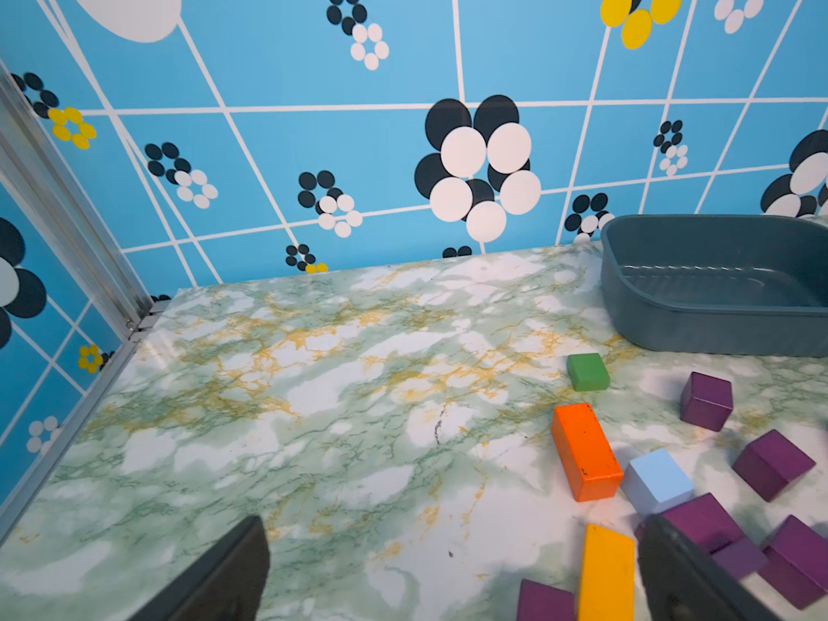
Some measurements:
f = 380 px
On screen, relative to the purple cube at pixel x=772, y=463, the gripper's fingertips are lower.
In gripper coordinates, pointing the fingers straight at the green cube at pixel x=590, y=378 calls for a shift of 132 millimeters right and 112 millimeters down.
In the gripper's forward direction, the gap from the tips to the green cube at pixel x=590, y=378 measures 221 millimeters.
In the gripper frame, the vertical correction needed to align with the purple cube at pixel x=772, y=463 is 114 millimeters down.
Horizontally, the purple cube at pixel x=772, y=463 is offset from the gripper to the right.
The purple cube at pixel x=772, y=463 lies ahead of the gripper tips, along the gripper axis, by 129 millimeters.
